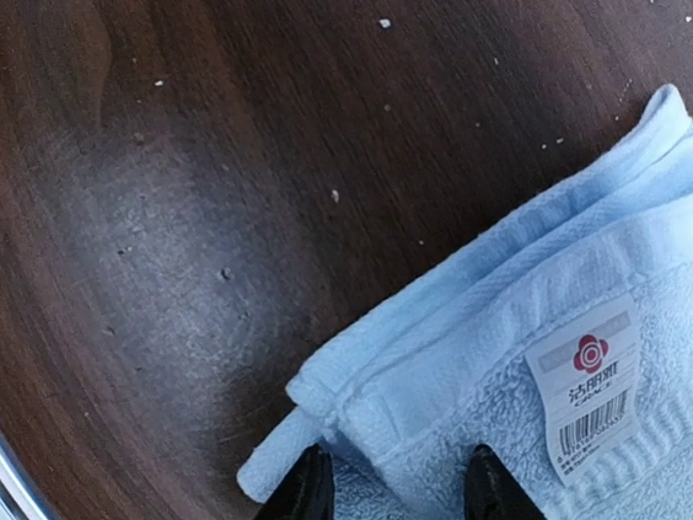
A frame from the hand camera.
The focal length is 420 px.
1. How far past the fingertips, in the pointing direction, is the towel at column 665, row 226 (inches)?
roughly 0.9 in
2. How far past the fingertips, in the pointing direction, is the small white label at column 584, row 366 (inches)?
roughly 0.3 in
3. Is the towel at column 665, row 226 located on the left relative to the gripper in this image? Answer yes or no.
no
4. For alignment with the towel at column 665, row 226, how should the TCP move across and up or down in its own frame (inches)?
right: 2.7 in, up: 2.1 in
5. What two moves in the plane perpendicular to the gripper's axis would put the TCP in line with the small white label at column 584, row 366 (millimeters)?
right: 45 mm, up: 23 mm
